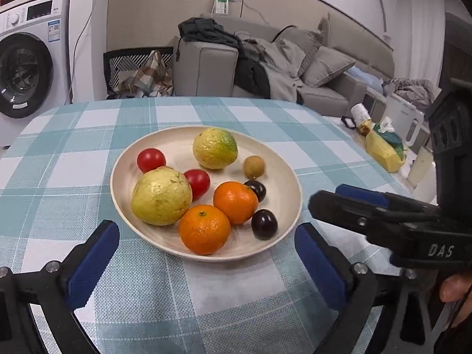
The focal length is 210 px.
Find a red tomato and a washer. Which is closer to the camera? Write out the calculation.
Red tomato: at (150, 159), depth ≈ 21.2 cm
Washer: at (40, 72), depth ≈ 75.3 cm
Depths: 21.2 < 75.3
Answer: red tomato
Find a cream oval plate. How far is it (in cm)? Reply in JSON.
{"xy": [174, 142], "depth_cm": 27.8}
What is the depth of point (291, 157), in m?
0.305
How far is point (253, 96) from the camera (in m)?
1.013
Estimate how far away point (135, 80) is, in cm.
136.8
